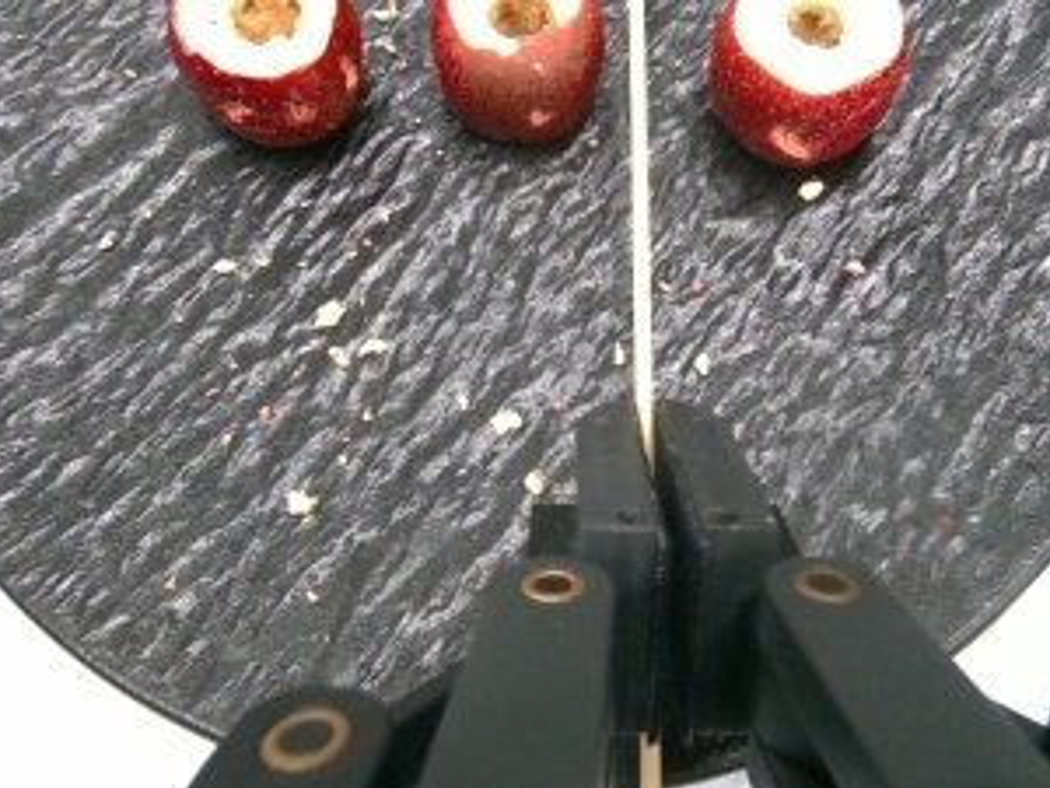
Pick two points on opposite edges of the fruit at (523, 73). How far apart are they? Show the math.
Physical span ≈ 2.6 cm
Edges: (439, 73), (600, 73)
Span in pixels = 600 - 439 = 161 px
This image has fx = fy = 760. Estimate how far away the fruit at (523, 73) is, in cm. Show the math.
Depth = focal length · physical span / span in pixels = 760 · 2.6 / 161 = 12.3 cm
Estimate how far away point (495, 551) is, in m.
0.113
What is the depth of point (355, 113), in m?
0.136
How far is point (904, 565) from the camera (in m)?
0.107
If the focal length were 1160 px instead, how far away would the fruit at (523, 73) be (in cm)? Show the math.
Depth = focal length · physical span / span in pixels = 1160 · 2.6 / 161 = 18.7 cm
